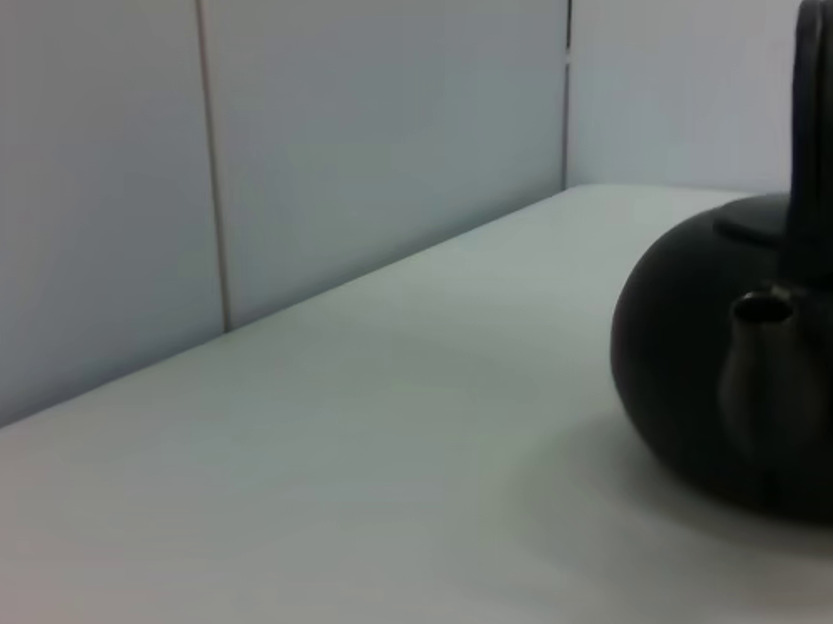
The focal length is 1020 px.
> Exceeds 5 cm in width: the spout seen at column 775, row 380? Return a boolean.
false
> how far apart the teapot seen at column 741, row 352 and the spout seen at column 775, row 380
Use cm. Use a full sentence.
The distance separating the teapot seen at column 741, row 352 and the spout seen at column 775, row 380 is roughly 1.3 cm.
